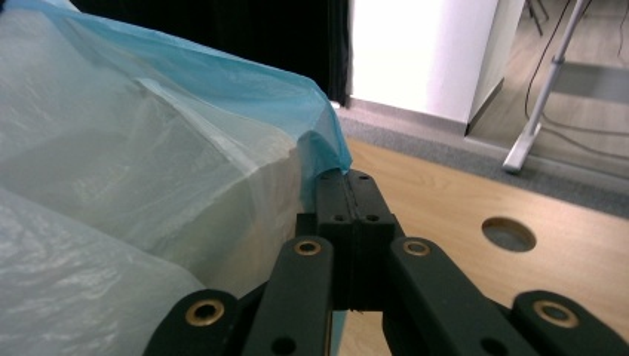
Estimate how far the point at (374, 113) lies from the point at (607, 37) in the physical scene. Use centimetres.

210.8 centimetres.

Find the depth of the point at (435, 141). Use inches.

64.0 inches.

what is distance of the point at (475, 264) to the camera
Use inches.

11.7 inches.

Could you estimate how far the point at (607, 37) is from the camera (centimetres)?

246.4 centimetres.

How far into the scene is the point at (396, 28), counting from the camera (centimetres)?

154.8 centimetres.

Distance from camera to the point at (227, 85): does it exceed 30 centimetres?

No.

